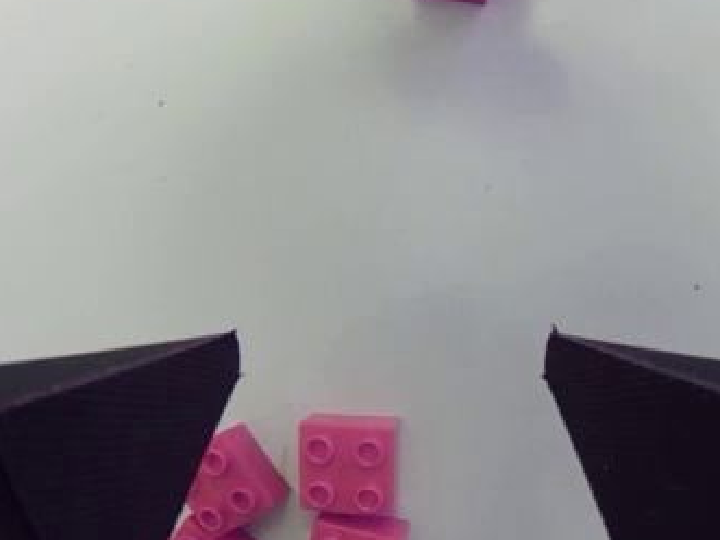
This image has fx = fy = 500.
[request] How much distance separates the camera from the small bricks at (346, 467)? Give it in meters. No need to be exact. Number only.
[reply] 0.15
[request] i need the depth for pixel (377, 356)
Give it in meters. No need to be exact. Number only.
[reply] 0.17
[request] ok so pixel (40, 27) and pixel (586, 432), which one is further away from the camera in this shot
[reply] pixel (40, 27)
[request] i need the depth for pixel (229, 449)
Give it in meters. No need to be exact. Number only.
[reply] 0.16
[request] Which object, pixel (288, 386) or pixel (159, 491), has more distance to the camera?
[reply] pixel (288, 386)
